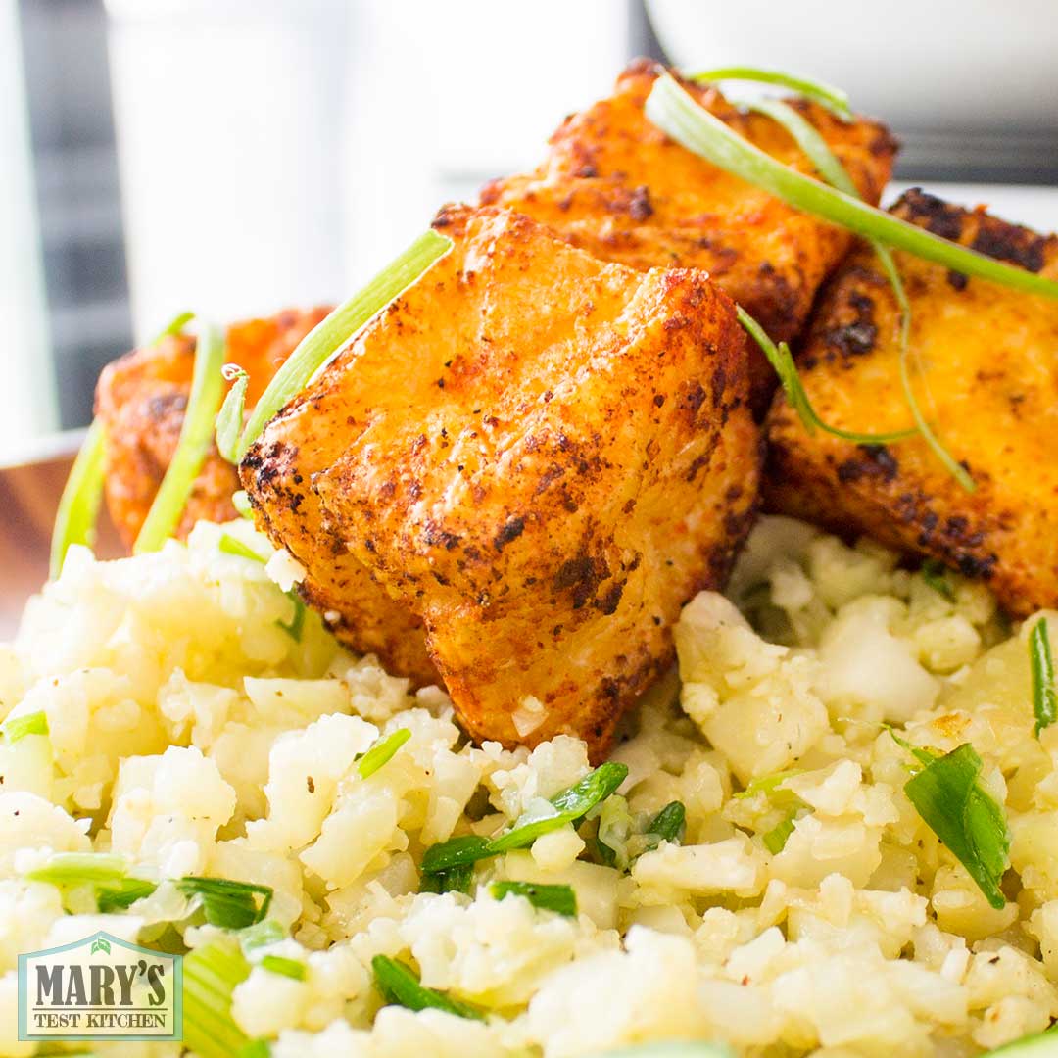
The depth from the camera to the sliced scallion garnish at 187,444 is 16 cm.
